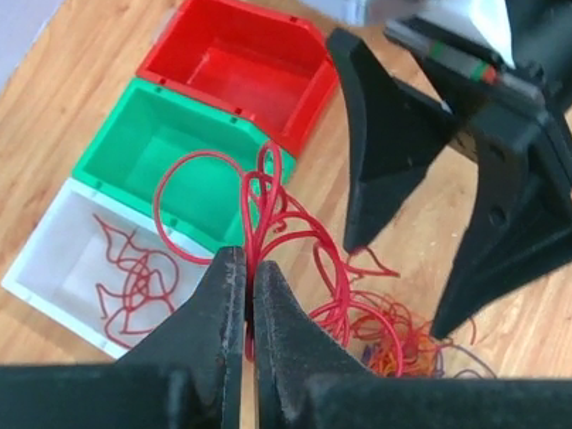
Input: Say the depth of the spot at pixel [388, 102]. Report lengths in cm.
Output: That's 29.0 cm.
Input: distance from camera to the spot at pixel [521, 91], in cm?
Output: I'd say 21.7 cm.
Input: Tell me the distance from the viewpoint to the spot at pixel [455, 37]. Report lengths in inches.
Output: 9.2 in or so.
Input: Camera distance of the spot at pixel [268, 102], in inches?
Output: 26.1 in from the camera.
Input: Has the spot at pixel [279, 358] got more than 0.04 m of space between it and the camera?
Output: yes
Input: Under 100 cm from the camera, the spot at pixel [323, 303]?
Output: yes
